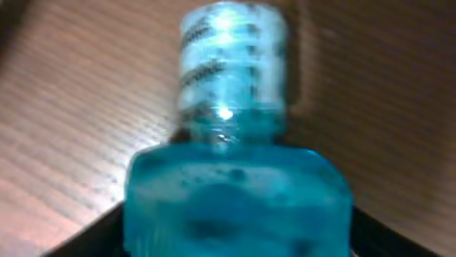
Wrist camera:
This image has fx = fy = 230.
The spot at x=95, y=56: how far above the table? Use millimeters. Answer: 0
